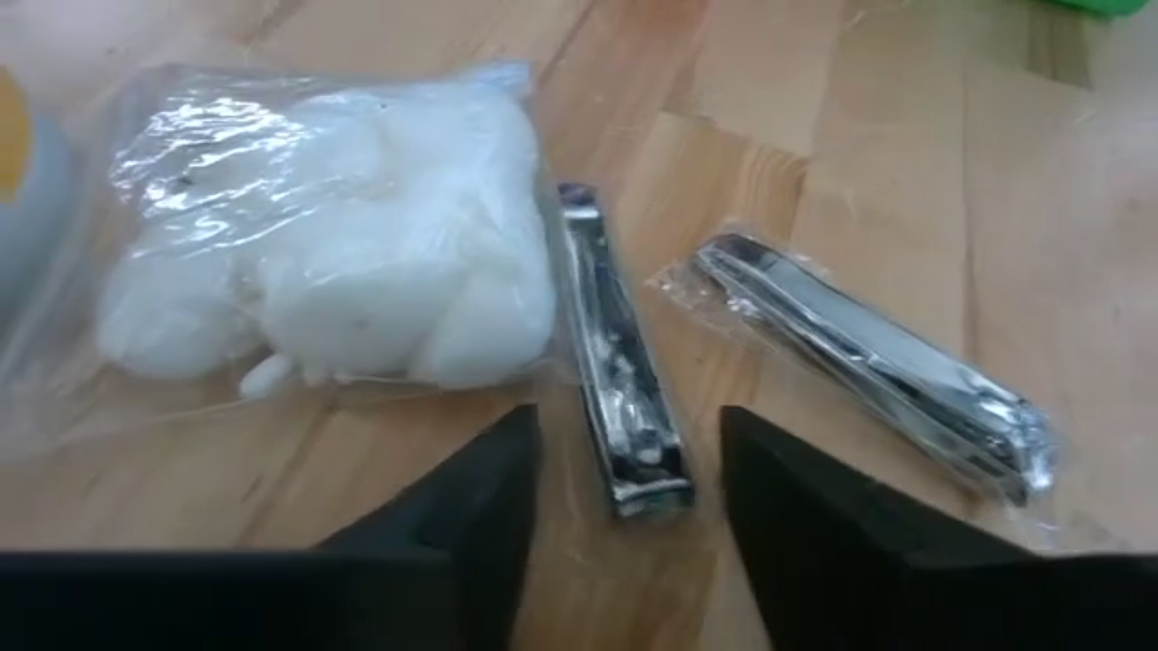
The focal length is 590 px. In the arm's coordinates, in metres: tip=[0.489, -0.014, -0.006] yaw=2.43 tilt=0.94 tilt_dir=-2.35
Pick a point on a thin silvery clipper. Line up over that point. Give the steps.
Thin silvery clipper: pixel (974, 425)
Where the gripper would land: (636, 433)
Offset right in the picture ≈ 0.068 m
Offset up in the picture ≈ 0.003 m
Picture right, in the arm's axes = (cos(yaw), sin(yaw)) = (cos(2.43), sin(2.43)) = (-0.757, 0.653)
Picture up, in the arm's axes = (-sin(yaw), cos(yaw)) = (-0.653, -0.757)
Move = offset right * picture right + offset up * picture up = 0.068 * (-0.757, 0.653) + 0.003 * (-0.653, -0.757) = (-0.053, 0.042) m
Target = tip + move = (0.489, -0.014) + (-0.053, 0.042) = (0.436, 0.028) m
Length of the move = sqrt((-0.053)^2 + 0.042^2) = 0.068 m
Lined up already (within 0.02 m)? 0.068 >= 0.02, so no
